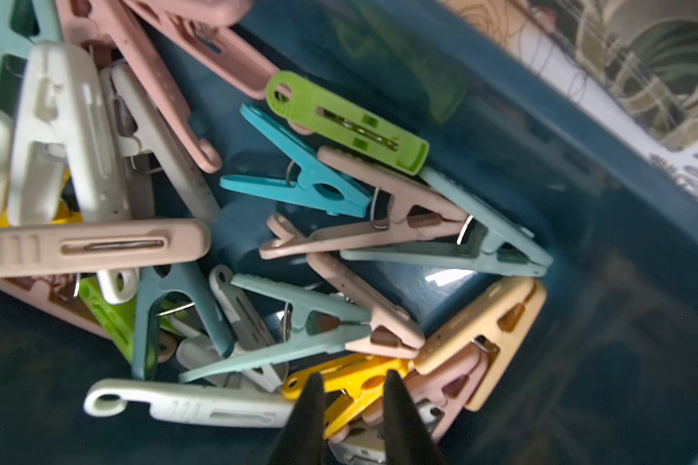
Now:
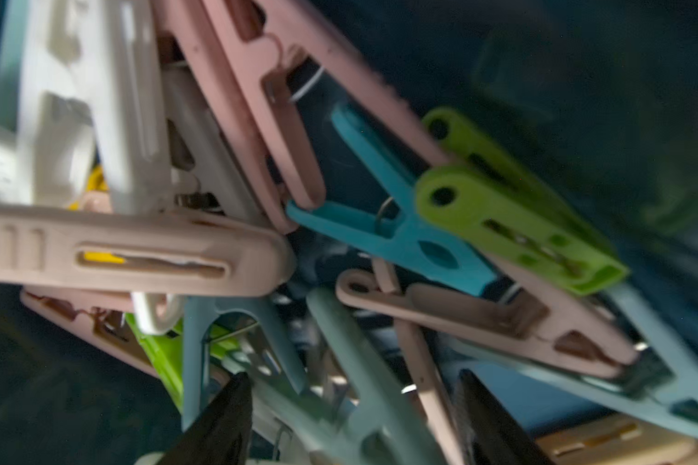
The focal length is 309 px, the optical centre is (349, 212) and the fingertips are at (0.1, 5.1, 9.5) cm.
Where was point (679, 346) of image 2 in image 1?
[480, 205]
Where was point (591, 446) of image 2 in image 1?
[471, 312]
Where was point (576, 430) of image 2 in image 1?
[465, 308]
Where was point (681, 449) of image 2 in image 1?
[523, 289]
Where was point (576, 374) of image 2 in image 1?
[431, 244]
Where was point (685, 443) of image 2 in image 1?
[525, 283]
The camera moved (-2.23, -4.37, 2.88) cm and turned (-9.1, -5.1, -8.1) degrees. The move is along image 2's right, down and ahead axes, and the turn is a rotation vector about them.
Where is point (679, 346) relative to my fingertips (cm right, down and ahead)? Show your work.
In image 1: (480, 205)
Lens distortion: small
Corrected for the turn = (480, 205) rotated by (9.1, 5.1, 8.1) degrees = (519, 176)
Disparity in y = 176 - 346 = -170 px
Pixels from centre = 176 - 212 = -36 px
Depth = (focal length × move down - pixels from centre × move ahead) / disparity = (309 × (-4.37) - (-36) × 2.88) / (-170) = (-1350.33 - (-103.68)) / (-170) = -1246.65 / (-170) = 7.3 cm
Right of the camera ≈ 7.8 cm
Down from the camera ≈ 3.0 cm
Offset = (right, down, depth) - fingertips = (7.8, 3.0, 7.3) - (0.1, 5.1, 9.5) = (7.7, -2.1, -2.2) cm
Is that point where the fingertips would close? no
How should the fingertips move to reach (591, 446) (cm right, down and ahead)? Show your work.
In image 1: (471, 312)
Lens distortion: small
Corrected for the turn = (471, 312) rotated by (9.1, 5.1, 8.1) degrees = (486, 281)
Disparity in y = 281 - 446 = -165 px
Pixels from centre = 281 - 212 = 69 px
Depth = (focal length × move down - pixels from centre × move ahead) / disparity = (309 × (-4.37) - 69 × 2.88) / (-165) = (-1350.33 - 198.72) / (-165) = -1549.05 / (-165) = 9.4 cm
Right of the camera ≈ 7.4 cm
Down from the camera ≈ 6.7 cm
Offset = (right, down, depth) - fingertips = (7.4, 6.7, 9.4) - (0.1, 5.1, 9.5) = (7.3, 1.6, -0.1) cm
Is that point where the fingertips would close? no
